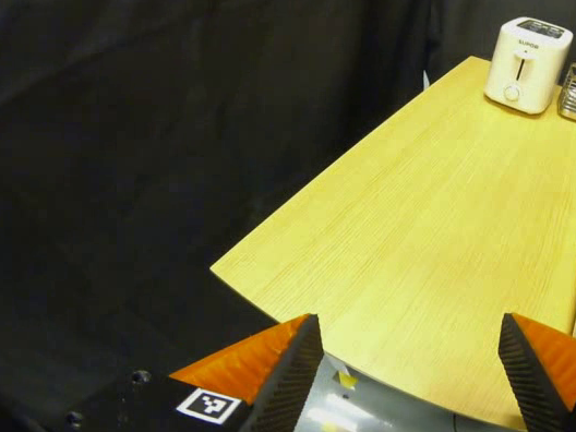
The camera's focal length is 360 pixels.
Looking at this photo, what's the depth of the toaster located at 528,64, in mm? 441
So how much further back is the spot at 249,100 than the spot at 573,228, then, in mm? 179
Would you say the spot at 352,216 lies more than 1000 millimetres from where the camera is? No.
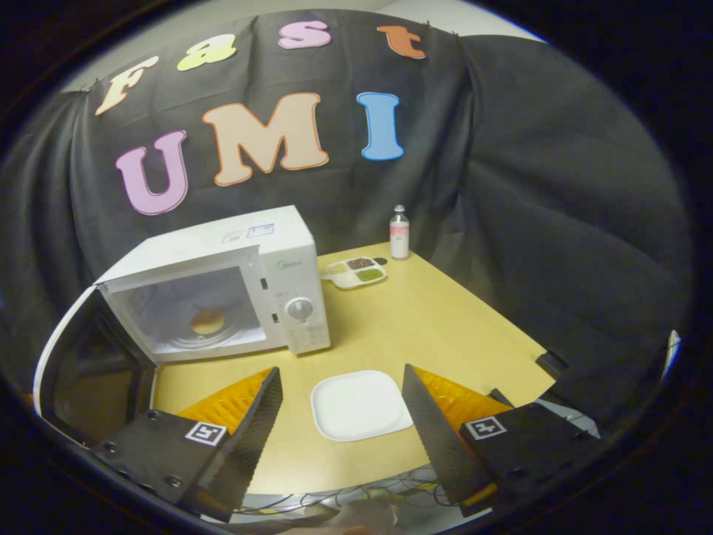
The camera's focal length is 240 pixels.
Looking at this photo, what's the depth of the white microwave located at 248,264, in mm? 325
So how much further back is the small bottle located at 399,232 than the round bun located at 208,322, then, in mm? 273
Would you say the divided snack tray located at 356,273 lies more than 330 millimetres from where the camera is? Yes.
